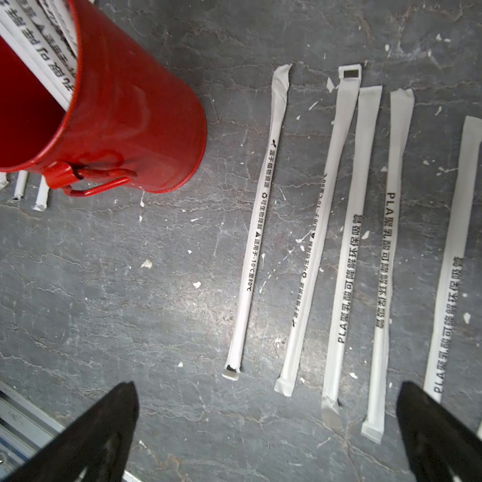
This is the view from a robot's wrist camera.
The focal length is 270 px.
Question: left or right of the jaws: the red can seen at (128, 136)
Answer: left

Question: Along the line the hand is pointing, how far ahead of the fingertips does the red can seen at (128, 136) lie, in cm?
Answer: 9.3 centimetres

